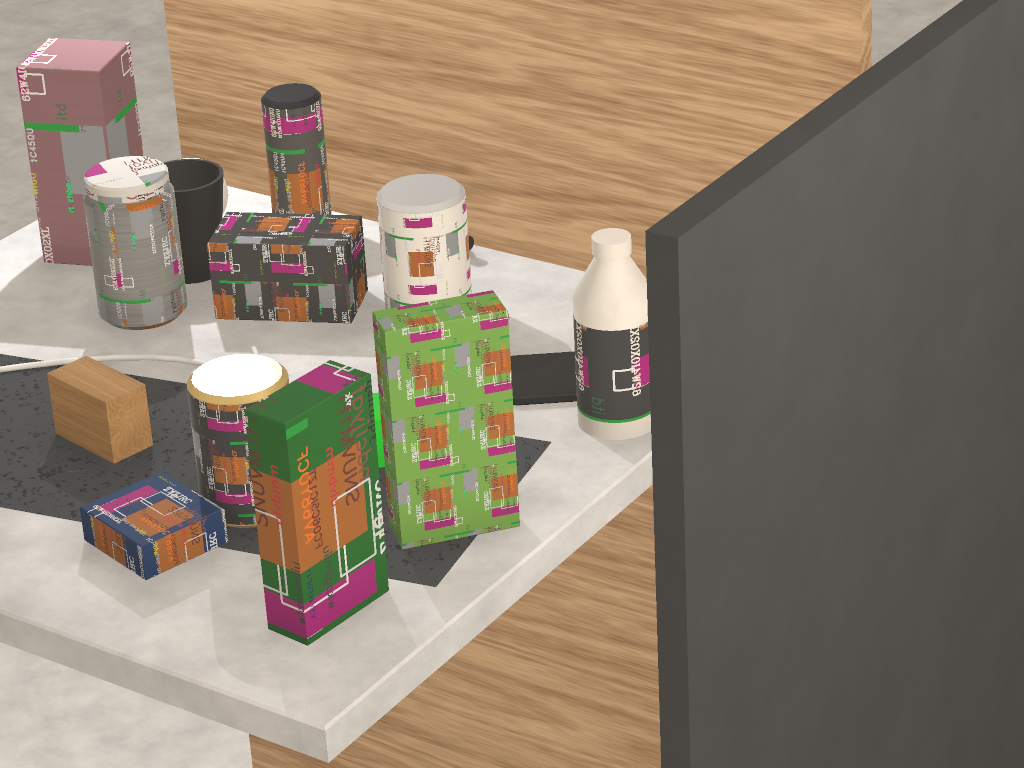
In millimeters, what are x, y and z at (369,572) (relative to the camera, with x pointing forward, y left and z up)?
(1889, 99, -131)

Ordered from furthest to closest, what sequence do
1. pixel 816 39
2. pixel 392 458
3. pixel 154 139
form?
pixel 154 139 → pixel 816 39 → pixel 392 458

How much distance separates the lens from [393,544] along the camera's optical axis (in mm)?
1968

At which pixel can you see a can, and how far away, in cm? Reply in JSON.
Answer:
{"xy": [423, 239], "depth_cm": 223.5}

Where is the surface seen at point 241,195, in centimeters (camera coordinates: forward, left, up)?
(253.5, 25.2, 17.6)

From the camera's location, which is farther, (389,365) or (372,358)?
(372,358)

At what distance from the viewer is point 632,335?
2.05m

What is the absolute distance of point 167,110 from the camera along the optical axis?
4.95 metres

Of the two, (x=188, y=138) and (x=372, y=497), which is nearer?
(x=372, y=497)

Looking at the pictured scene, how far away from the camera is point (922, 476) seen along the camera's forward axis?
1782mm

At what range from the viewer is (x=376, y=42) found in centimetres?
247.9

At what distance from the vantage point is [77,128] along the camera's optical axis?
2.35 m

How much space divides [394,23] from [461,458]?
25.38 inches

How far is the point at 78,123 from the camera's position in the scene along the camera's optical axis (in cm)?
234.8

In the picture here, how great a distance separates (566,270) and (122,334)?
386 mm

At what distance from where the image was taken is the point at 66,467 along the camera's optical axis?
2093 mm

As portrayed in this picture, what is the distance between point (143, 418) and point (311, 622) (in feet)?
1.05

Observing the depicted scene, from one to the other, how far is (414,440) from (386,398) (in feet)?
0.12
